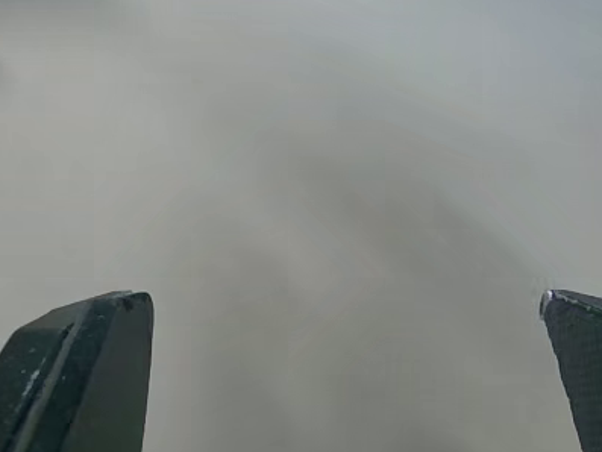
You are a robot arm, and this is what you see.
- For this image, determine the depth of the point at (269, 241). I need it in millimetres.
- 184 mm
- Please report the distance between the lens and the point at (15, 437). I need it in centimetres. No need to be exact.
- 6 cm
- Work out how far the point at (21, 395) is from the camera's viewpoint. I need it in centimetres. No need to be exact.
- 6 cm
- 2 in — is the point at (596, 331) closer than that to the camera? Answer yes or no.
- no
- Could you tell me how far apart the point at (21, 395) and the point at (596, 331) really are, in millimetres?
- 76 mm
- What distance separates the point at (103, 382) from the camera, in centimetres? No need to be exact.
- 7 cm
